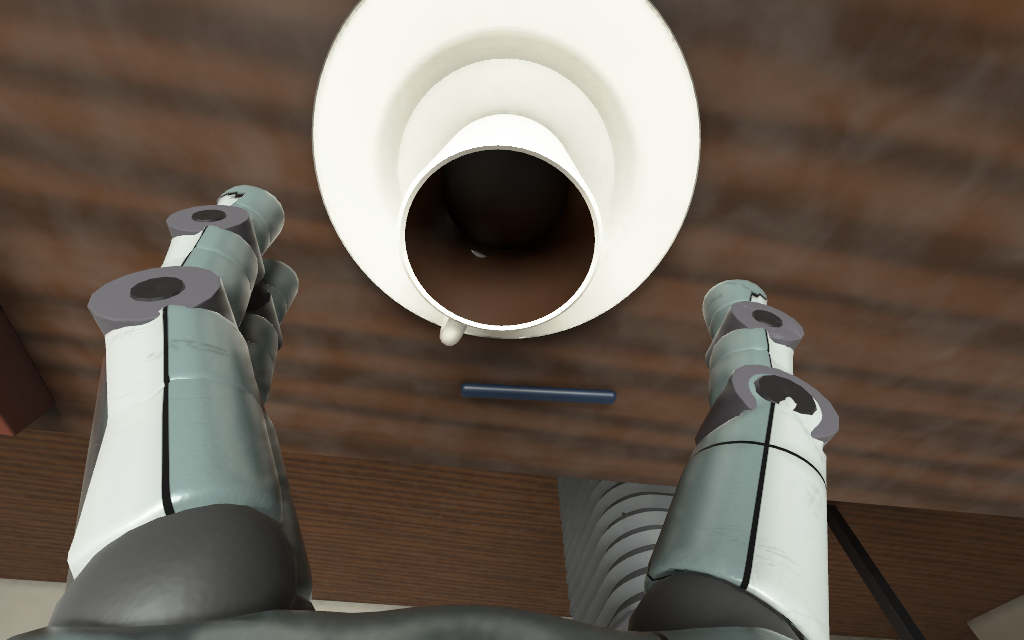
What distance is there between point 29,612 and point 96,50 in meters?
3.72

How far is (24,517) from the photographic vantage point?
6.422 feet

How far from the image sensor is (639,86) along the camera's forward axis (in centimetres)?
21.2

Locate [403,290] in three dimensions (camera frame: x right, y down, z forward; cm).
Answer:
(-7.9, -2.1, 28.7)

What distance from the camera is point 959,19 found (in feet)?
0.67

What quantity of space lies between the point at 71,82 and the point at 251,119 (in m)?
0.10

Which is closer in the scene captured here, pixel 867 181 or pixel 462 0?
pixel 462 0

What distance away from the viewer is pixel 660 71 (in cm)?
20.8

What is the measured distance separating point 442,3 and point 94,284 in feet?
1.09

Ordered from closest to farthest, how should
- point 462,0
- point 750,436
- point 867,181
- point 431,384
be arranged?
1. point 750,436
2. point 462,0
3. point 867,181
4. point 431,384

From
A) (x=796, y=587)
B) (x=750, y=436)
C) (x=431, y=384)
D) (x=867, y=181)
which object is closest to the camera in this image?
(x=796, y=587)

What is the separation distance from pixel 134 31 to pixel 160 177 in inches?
3.16

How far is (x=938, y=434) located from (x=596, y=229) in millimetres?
463

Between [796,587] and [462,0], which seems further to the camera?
[462,0]

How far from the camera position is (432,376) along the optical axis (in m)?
0.35

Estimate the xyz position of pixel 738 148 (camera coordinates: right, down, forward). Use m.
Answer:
(0.137, -0.104, 0.240)

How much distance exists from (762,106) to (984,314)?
26.2 cm

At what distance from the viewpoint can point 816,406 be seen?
0.257ft

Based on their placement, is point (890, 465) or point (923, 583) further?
point (923, 583)

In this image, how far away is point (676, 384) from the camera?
0.35 m

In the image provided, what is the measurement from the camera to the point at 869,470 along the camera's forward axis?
42.1cm

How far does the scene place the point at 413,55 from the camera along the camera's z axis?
0.676 feet

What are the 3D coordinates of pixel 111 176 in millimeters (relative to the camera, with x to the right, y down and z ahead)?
(-259, -93, 256)
